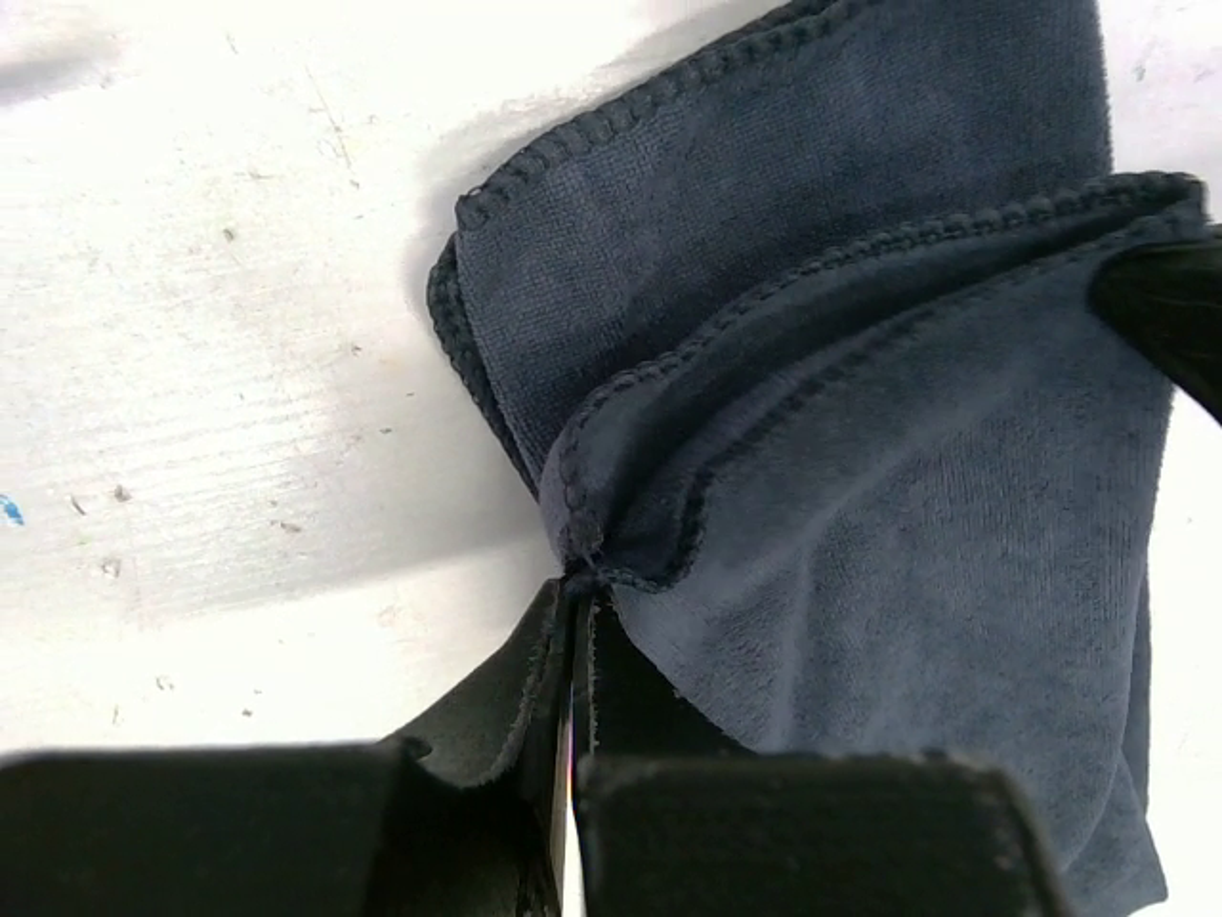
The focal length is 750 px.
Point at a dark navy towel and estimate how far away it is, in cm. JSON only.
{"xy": [770, 329], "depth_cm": 14.4}
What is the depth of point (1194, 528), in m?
0.230
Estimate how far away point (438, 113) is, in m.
0.127
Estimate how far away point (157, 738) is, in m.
0.165
